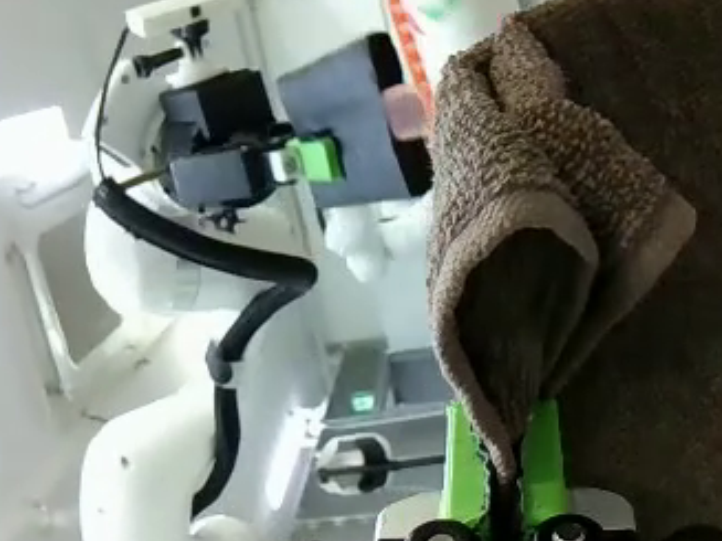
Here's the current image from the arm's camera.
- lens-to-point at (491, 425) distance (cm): 12.3
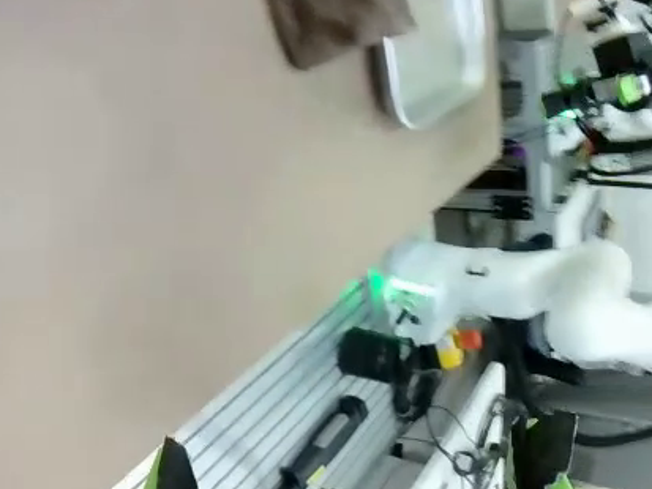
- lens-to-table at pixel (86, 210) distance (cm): 35.7
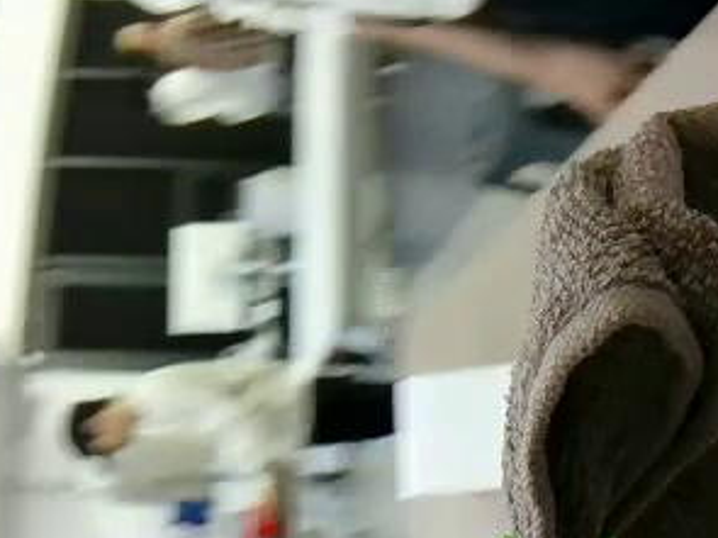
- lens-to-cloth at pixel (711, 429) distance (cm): 12.6
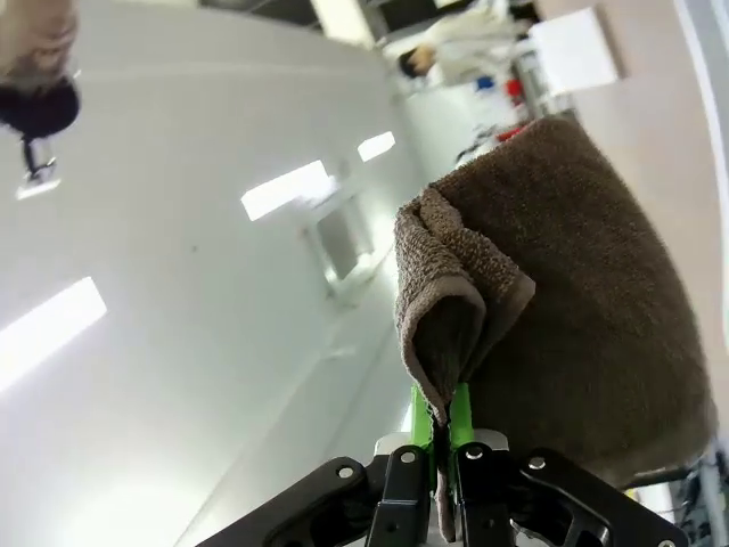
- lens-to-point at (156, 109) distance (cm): 191.7
